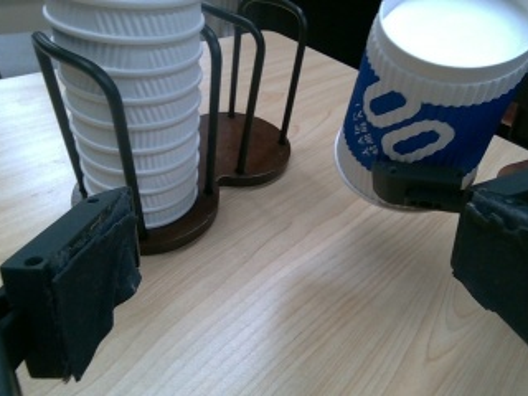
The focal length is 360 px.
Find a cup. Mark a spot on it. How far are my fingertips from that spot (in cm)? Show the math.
Where the fingertips would meet: at (289, 222), depth: about 11.4 cm
Cup: at (452, 47), depth: about 14.2 cm
Ahead = object depth - fingertip depth = 14.2 - 11.4 = 2.8 cm
Right of the fingertips: about 6.8 cm
Down from the fingertips: about -6.8 cm
Straight-line distance = sqrt(ahead^2 + right^2 + down^2) = sqrt(2.8^2 + 6.8^2 + (-6.8)^2) = 10.0 cm
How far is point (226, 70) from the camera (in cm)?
48.6
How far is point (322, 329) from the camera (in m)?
0.220
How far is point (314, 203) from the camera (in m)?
0.306
